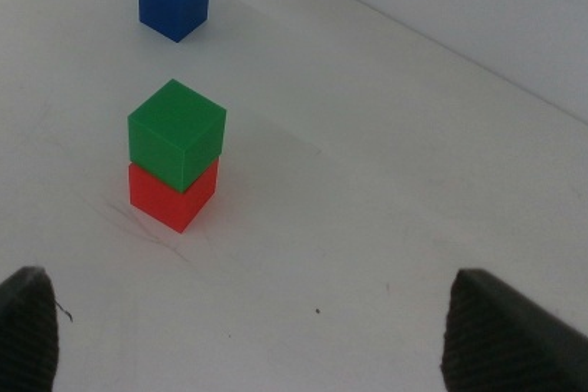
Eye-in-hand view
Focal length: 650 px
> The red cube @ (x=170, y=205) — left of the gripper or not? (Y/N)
Y.
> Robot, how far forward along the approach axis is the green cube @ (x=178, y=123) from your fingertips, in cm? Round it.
About 32 cm.
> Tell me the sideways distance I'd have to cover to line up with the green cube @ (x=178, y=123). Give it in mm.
Left 37 mm.
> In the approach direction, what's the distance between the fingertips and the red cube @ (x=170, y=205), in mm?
About 349 mm.
